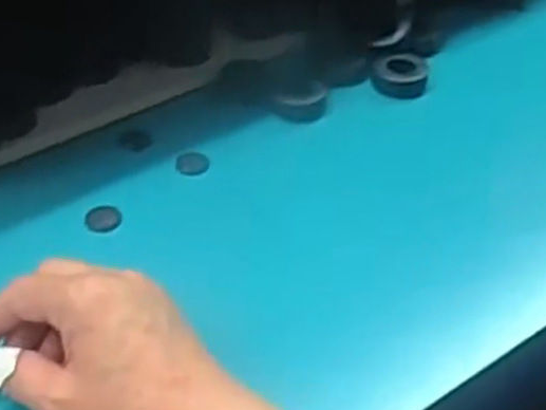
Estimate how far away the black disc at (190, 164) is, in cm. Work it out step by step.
Edges: (175, 164), (210, 164)
Physical size ≈ 2.2 cm
Apparent size = 210 - 175 = 35 px
Focal length ≈ 850 px
Distance = focal length · physical size / apparent size = 850 · 2.2 / 35 = 53.4 cm
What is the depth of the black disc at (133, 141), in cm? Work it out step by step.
Edges: (117, 140), (152, 140)
Physical size ≈ 2.2 cm
Apparent size = 152 - 117 = 35 px
Distance = focal length · physical size / apparent size = 850 · 2.2 / 35 = 53.4 cm
